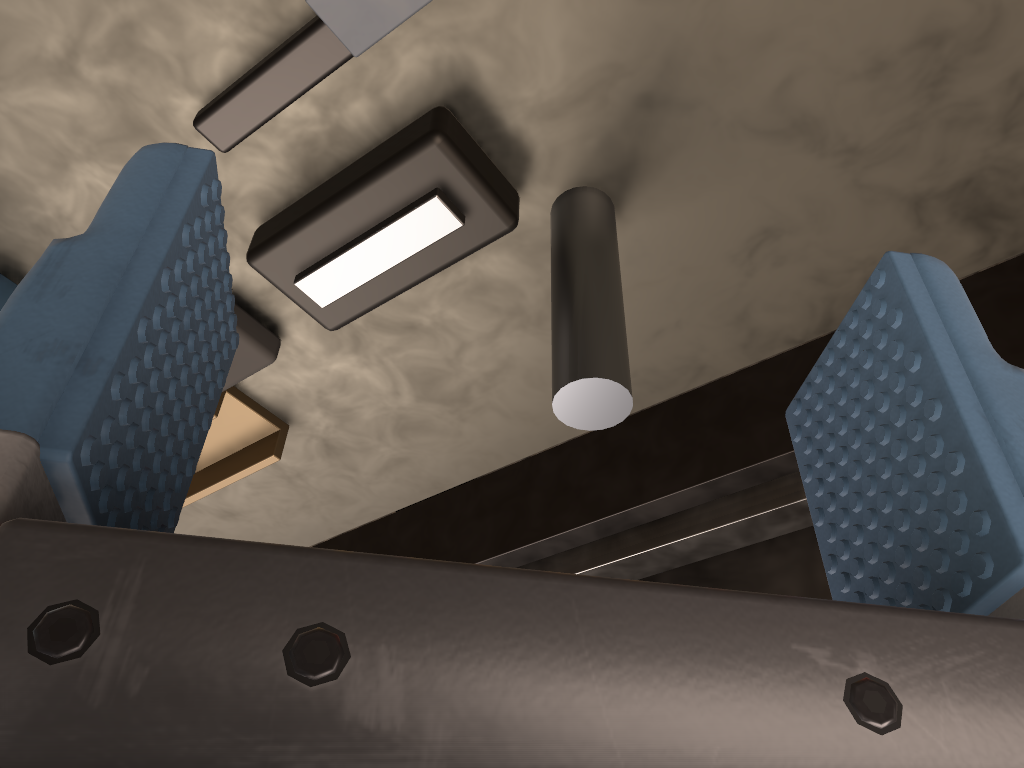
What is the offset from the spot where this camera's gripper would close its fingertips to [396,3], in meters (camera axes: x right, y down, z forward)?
(-0.065, -0.186, 0.306)

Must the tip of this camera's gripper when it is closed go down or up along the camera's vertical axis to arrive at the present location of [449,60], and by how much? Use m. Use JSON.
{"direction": "up", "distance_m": 0.229}

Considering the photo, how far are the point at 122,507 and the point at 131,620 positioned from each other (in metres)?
0.036

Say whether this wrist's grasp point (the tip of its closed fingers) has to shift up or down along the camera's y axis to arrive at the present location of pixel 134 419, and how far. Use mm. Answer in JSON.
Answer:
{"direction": "down", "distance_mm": 17}

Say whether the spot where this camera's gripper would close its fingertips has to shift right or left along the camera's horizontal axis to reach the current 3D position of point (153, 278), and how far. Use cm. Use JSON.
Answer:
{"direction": "left", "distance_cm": 4.5}

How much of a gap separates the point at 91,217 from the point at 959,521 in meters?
0.790

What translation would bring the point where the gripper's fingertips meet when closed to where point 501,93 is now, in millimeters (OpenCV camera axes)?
(-13, -211, 514)

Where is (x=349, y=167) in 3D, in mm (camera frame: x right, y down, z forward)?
(-133, -177, 682)

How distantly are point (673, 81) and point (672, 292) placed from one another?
0.214 metres

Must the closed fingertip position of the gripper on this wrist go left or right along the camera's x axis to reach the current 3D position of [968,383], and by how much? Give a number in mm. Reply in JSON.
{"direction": "right", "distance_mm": 52}

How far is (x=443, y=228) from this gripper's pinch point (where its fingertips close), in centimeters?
54.9

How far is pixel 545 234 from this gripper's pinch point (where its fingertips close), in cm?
62.5

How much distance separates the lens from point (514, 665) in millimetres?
63

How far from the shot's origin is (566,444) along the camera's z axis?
3.932 feet

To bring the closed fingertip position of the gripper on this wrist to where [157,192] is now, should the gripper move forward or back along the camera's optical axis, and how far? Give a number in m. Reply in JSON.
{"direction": "back", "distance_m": 0.028}

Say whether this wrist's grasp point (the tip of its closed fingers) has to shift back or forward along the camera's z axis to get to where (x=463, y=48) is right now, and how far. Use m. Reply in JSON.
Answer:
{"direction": "forward", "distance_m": 0.488}

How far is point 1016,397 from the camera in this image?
0.103m

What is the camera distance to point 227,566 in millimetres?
65

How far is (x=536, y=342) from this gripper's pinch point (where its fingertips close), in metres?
0.715

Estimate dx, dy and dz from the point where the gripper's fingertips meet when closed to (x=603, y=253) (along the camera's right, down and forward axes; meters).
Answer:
(0.067, -0.088, 0.519)
